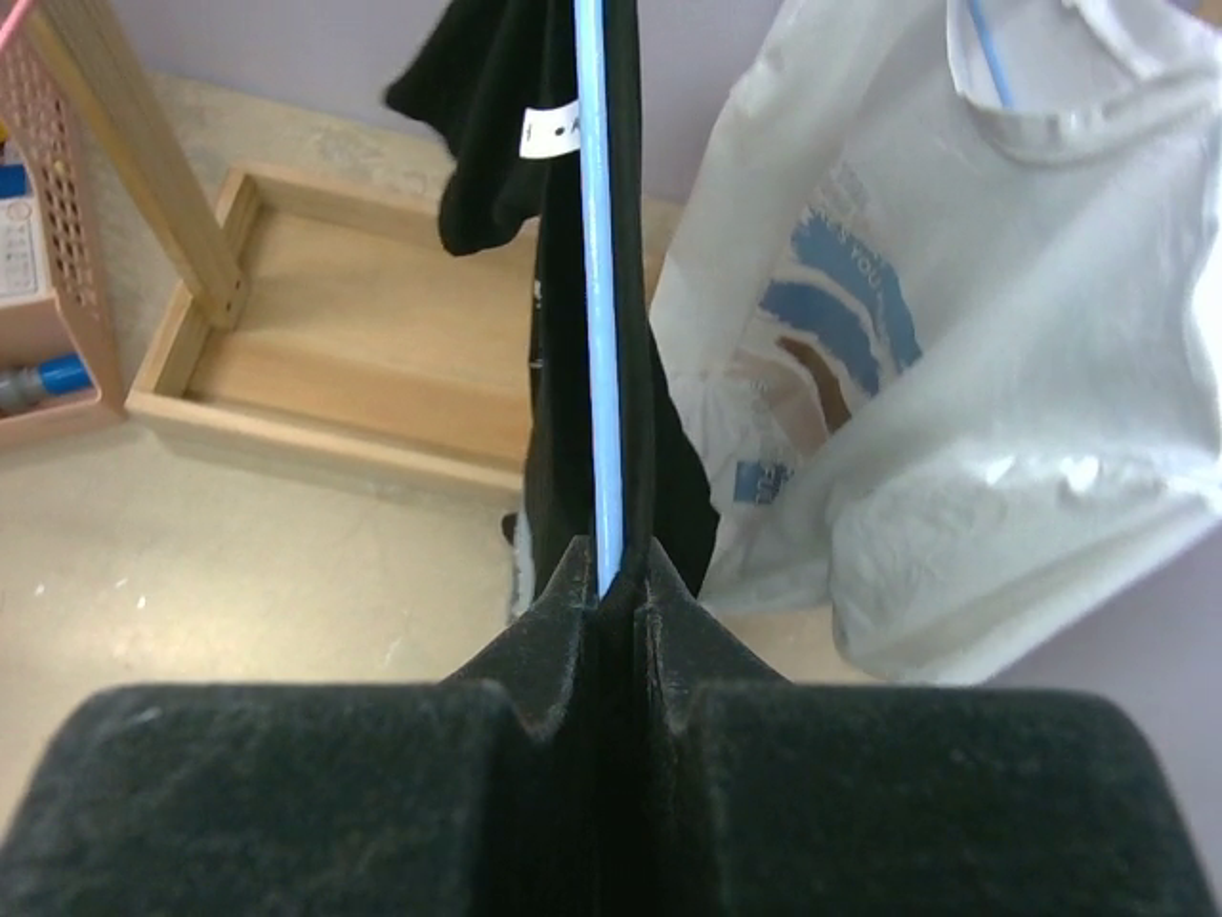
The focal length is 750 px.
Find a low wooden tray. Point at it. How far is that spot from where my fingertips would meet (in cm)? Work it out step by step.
Where the fingertips would meet: pixel (617, 548), depth ≈ 15.0 cm
Low wooden tray: pixel (371, 362), depth ≈ 63.8 cm
Ahead = object depth - fingertip depth = 63.8 - 15.0 = 48.8 cm
Right of the fingertips ≈ -21.4 cm
Down from the fingertips ≈ -10.6 cm
Straight-line distance = √(ahead² + right² + down²) = √(48.8² + (-21.4)² + (-10.6)²) = 54.3 cm
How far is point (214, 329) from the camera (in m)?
0.62
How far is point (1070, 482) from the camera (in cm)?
29.9
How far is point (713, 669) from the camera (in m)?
0.08
